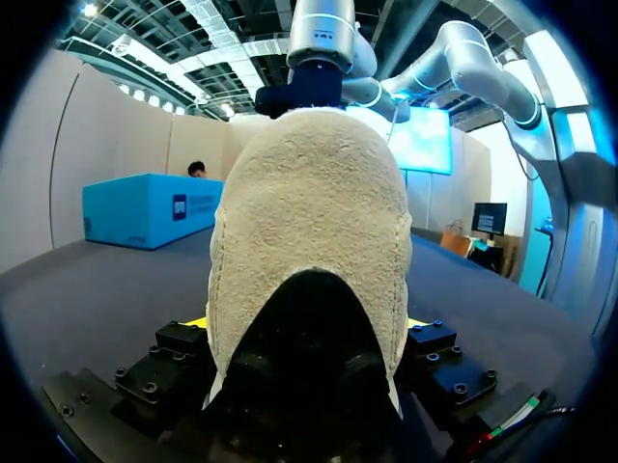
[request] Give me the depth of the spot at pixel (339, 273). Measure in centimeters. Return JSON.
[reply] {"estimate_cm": 6.2}
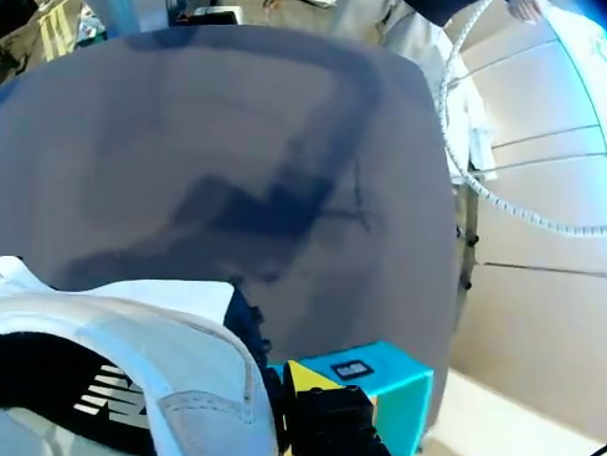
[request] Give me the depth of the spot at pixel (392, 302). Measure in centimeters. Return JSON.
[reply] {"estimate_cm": 46.6}
